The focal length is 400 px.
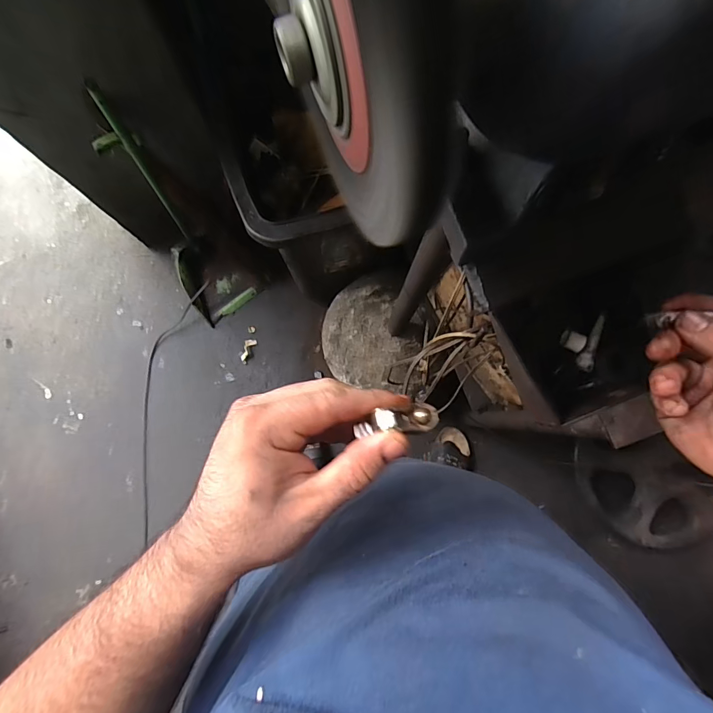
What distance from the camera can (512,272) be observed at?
259 millimetres

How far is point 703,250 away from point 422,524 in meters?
0.596

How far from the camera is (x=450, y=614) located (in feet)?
0.679

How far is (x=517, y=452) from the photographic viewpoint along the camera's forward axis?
4.298ft

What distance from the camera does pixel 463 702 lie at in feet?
0.585

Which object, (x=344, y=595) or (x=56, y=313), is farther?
(x=56, y=313)

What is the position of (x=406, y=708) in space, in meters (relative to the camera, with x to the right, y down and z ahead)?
(0.022, 0.156, 0.179)

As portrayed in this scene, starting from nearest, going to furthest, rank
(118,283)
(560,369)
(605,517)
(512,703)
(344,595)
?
(512,703), (344,595), (560,369), (605,517), (118,283)

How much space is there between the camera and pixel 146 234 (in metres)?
1.387

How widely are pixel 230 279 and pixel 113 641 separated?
1305mm

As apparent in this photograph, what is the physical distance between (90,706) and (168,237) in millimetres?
1459

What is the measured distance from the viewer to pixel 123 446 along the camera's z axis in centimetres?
141.8

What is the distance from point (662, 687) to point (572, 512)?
126.4 centimetres

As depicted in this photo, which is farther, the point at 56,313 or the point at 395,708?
the point at 56,313

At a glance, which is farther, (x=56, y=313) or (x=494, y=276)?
(x=56, y=313)

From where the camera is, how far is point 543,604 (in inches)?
8.24

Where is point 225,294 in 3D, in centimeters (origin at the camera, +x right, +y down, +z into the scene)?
(-45.6, -21.6, 140.5)

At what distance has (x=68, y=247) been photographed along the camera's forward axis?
1.562 meters

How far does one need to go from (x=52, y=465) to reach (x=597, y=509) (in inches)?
74.91

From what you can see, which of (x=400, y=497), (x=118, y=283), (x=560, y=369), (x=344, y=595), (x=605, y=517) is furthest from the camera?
(x=118, y=283)

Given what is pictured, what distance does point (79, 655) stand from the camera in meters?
0.214

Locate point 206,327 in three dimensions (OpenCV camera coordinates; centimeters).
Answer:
(-52.4, -10.0, 140.9)

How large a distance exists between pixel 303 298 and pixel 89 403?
866 millimetres
